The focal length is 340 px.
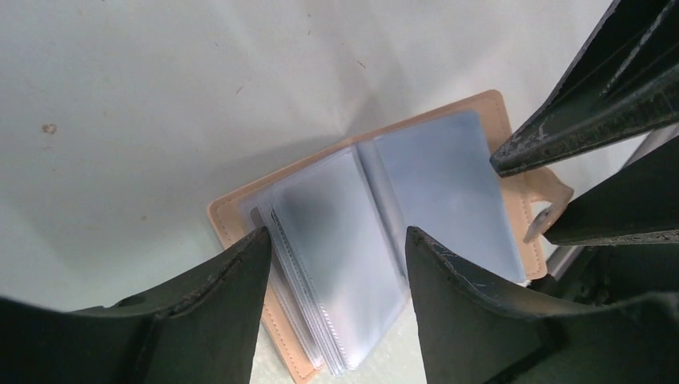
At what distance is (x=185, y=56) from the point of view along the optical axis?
0.150 meters

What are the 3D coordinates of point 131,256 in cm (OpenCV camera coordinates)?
(-8.8, 2.7, 14.4)

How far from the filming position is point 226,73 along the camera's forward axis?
15.8cm

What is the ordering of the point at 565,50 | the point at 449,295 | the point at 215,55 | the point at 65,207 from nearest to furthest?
the point at 449,295
the point at 65,207
the point at 215,55
the point at 565,50

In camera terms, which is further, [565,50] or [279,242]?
[565,50]

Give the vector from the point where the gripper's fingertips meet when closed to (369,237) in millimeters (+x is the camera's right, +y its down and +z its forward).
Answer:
(16, 4, 25)

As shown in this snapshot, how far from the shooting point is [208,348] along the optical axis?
7.9cm

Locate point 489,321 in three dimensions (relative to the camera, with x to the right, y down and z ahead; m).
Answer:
(0.028, 0.024, 0.065)

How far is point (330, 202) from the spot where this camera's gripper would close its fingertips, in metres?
0.019

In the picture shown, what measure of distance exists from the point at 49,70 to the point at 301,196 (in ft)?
0.351

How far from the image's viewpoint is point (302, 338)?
0.172m

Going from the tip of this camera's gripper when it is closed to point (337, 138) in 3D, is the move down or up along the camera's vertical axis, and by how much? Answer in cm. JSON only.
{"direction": "up", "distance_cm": 4.8}

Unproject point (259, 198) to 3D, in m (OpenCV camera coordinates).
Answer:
(-0.035, 0.002, 0.149)

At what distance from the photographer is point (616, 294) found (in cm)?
29.3

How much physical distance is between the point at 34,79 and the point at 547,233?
0.677 feet

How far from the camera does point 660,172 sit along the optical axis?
12.2cm

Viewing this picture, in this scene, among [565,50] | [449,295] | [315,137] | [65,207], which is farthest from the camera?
[565,50]

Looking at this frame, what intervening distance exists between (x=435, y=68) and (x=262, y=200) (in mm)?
142

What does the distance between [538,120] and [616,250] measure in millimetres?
255

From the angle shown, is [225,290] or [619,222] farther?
[619,222]

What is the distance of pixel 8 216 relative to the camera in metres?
0.125

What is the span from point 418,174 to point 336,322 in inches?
3.22

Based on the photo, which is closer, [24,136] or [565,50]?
[24,136]

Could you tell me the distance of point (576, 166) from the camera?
29.9 centimetres

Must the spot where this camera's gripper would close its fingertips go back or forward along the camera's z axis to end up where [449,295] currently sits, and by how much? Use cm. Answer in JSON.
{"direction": "back", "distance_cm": 6.1}

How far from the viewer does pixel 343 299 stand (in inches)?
6.43

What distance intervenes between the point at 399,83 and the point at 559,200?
0.356 ft
